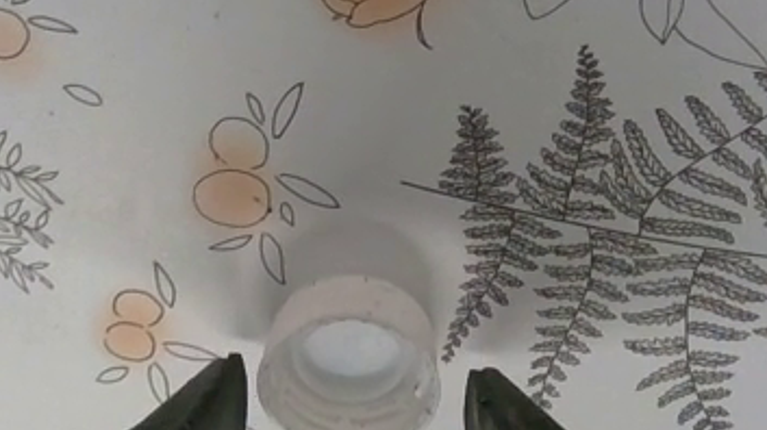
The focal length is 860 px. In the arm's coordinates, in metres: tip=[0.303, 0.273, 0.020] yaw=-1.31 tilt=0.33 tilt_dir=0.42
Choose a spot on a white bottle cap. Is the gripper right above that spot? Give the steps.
White bottle cap: pixel (350, 361)
Where the gripper would land: (354, 379)
Offset right in the picture ≈ -0.001 m
Offset up in the picture ≈ 0.002 m
Picture right, in the arm's axes = (cos(yaw), sin(yaw)) = (cos(-1.31), sin(-1.31)) = (0.258, -0.966)
Picture up, in the arm's axes = (-sin(yaw), cos(yaw)) = (0.966, 0.258)
Move = offset right × picture right + offset up × picture up = -0.001 × (0.258, -0.966) + 0.002 × (0.966, 0.258) = (0.002, 0.001) m
Goal = tip + move = (0.303, 0.273) + (0.002, 0.001) = (0.305, 0.274) m
Distance to move = √(0.002² + 0.001²) = 0.002 m
Lined up (within 0.02 m)? 0.002 < 0.02, so yes
